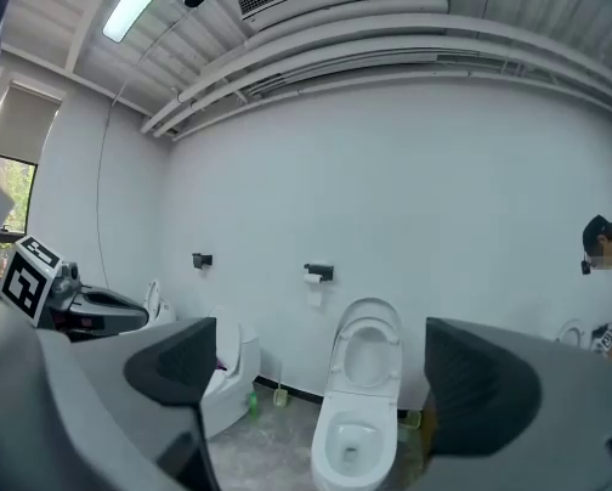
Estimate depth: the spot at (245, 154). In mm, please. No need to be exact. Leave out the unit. 1506
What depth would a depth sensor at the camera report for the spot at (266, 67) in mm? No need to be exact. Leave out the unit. 1011
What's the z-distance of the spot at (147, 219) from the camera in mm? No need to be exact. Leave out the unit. 1957
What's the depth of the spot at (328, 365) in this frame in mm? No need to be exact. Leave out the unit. 1176
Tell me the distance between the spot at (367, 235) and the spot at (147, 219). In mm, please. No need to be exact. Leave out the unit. 2610
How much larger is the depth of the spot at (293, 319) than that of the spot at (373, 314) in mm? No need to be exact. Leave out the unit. 375
